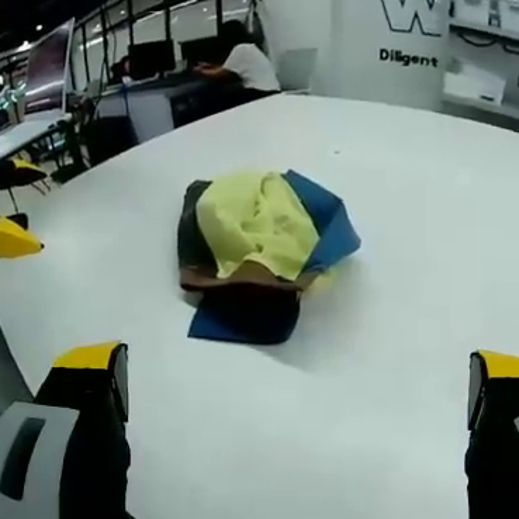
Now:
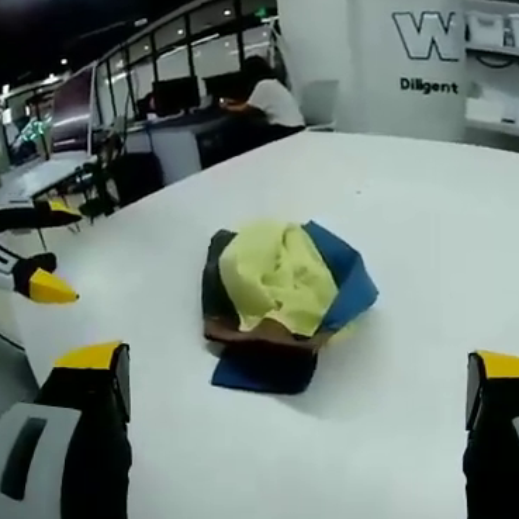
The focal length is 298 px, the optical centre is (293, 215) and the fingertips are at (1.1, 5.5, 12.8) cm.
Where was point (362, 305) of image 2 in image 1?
[345, 250]
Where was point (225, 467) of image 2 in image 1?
[207, 426]
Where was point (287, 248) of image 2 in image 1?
[266, 196]
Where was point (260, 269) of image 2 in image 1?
[239, 216]
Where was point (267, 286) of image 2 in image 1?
[247, 232]
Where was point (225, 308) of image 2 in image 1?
[203, 257]
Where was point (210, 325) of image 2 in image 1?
[187, 275]
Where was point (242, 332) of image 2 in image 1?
[220, 279]
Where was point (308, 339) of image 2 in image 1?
[292, 282]
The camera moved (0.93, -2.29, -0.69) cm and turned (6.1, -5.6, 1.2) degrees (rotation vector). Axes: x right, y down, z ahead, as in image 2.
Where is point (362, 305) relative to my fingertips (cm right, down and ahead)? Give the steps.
Same point in image 1: (345, 250)
Lens distortion: too large to triangulate
Depth ≈ 23.0 cm
Right of the camera ≈ 5.6 cm
Down from the camera ≈ 7.3 cm
From the fingertips = (right, down, depth) − fingertips = (5.6, 7.3, 23.0) − (1.1, 5.5, 12.8) = (4.5, 1.8, 10.2) cm
If I closed now, would that point be between the fingertips? no
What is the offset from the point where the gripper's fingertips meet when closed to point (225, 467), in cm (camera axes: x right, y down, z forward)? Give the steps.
Same point in image 1: (207, 426)
Lens distortion: too large to triangulate
Depth ≈ 15.3 cm
Right of the camera ≈ -4.9 cm
Down from the camera ≈ 18.2 cm
From the fingertips = (right, down, depth) − fingertips = (-4.9, 18.2, 15.3) − (1.1, 5.5, 12.8) = (-6.0, 12.7, 2.5) cm
If I closed now, would that point be between the fingertips? no
